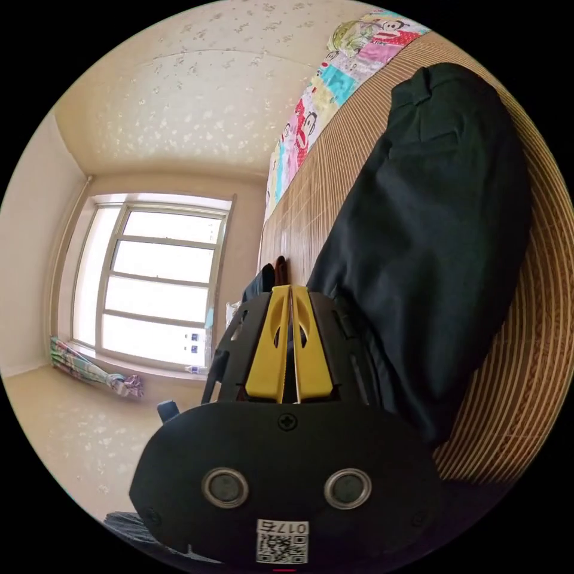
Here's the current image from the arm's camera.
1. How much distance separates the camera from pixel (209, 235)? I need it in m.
about 1.76 meters
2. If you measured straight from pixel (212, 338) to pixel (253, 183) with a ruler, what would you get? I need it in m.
about 1.73 meters
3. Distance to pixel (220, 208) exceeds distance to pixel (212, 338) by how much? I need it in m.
about 0.28 meters
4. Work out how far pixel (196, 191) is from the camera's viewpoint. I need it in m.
about 1.48 meters
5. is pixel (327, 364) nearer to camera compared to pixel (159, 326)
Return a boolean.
true
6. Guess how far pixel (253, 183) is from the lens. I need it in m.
about 1.67 meters
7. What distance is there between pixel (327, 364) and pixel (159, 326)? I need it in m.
about 2.01 meters
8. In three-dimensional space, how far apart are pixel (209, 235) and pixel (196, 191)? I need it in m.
about 0.54 meters
